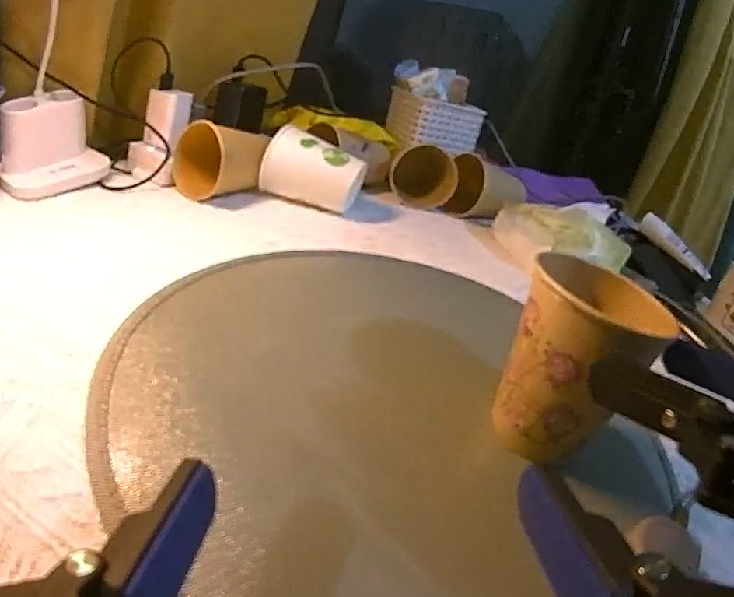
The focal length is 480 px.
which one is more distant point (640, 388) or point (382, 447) point (382, 447)
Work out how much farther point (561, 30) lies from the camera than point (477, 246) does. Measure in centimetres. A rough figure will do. 48 centimeters
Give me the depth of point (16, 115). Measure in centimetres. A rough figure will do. 31 centimeters
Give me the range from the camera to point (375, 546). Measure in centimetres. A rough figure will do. 15 centimeters
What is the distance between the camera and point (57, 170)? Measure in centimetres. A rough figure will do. 35 centimeters
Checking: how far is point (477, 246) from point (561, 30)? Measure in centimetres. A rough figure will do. 85 centimeters
